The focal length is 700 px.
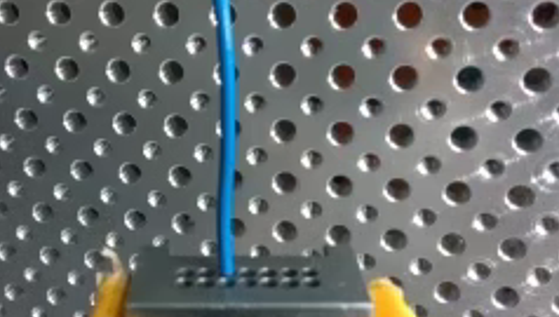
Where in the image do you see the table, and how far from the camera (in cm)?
(499,132), 23.8 cm

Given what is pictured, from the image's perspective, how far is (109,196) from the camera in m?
0.277

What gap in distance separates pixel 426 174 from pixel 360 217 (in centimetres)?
2.9

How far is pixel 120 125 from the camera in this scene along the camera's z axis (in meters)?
0.264

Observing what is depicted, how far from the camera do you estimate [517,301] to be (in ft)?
0.857

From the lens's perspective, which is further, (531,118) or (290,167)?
(290,167)

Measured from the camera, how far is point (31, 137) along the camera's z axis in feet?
0.886

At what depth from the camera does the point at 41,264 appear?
0.960 ft

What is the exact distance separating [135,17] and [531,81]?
0.133 m

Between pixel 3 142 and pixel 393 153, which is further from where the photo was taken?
pixel 3 142

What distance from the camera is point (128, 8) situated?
24.4 centimetres

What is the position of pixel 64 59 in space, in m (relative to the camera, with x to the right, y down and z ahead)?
(-0.078, -0.036, 0.257)

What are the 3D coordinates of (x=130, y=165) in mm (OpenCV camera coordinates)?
(-58, 3, 270)

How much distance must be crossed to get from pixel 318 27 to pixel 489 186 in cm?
8.0

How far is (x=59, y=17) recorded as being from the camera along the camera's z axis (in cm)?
25.3

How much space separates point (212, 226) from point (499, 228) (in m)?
0.104

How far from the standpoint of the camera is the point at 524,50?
22.8 centimetres
